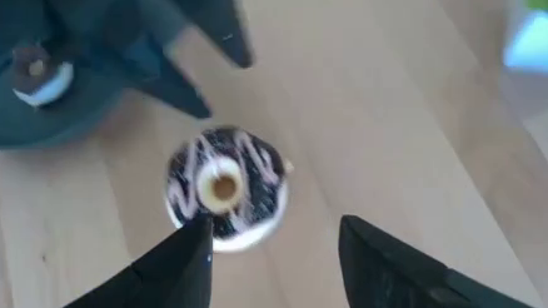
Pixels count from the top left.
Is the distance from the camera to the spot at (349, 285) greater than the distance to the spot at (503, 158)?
No
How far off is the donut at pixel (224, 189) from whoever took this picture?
26.2 cm
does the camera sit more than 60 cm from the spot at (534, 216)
No
